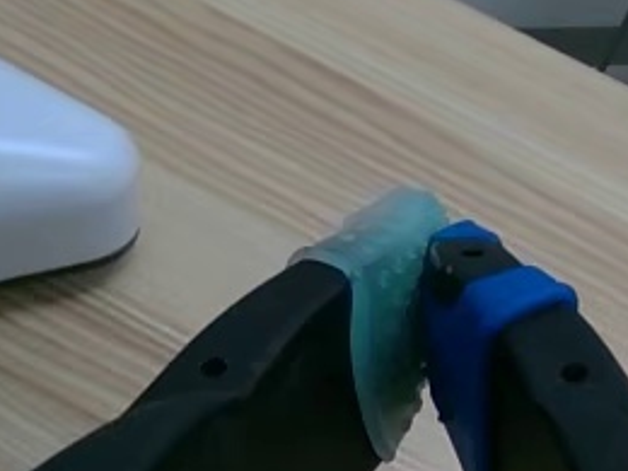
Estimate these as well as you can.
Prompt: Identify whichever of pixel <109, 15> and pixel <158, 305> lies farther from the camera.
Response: Pixel <109, 15>

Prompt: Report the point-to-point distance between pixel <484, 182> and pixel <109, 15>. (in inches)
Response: Approx. 6.2 inches

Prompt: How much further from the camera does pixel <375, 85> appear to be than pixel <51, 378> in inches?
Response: Approx. 3.7 inches

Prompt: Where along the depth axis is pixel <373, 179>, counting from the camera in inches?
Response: Approx. 13.6 inches

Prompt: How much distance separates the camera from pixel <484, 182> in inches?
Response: Approx. 13.8 inches

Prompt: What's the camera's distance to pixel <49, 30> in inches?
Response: Approx. 14.8 inches

